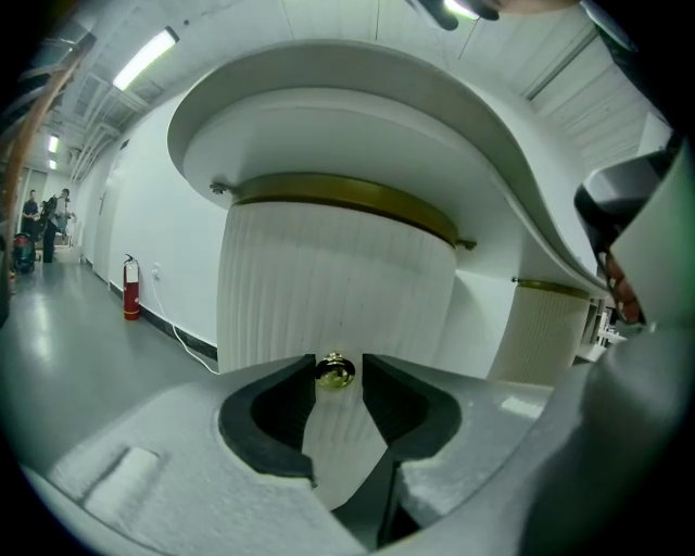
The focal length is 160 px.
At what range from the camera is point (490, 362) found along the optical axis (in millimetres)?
620

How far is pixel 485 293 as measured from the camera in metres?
0.632

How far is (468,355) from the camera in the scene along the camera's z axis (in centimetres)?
64.2

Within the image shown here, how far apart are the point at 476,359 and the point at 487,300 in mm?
307

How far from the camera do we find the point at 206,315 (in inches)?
28.45

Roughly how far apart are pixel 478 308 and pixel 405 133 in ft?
2.768

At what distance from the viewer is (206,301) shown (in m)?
0.720

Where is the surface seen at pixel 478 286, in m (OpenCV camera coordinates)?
(0.600, 0.046, 0.632)

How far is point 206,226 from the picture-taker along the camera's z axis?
27.56 inches

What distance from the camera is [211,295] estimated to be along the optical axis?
71.7cm

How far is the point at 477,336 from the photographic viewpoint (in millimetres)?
639

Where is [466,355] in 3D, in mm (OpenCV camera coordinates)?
(575, 384, 641)

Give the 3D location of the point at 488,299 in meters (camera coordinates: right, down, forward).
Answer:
(0.669, 0.109, 0.633)

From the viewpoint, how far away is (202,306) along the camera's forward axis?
0.723 metres
